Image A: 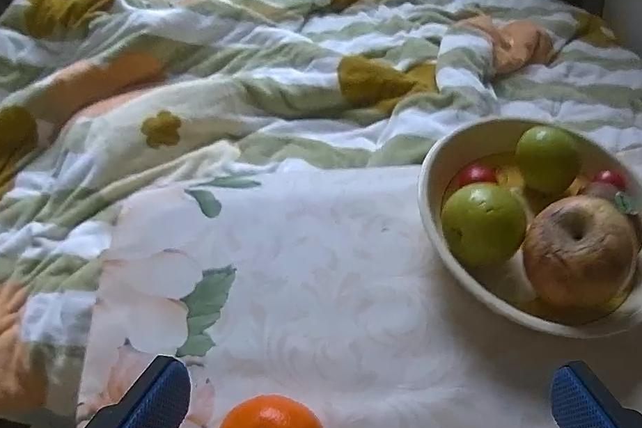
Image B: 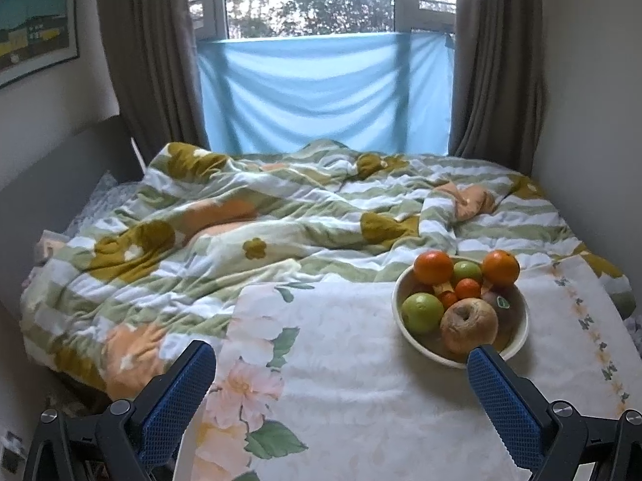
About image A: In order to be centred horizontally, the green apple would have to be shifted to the left.
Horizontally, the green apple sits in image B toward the right.
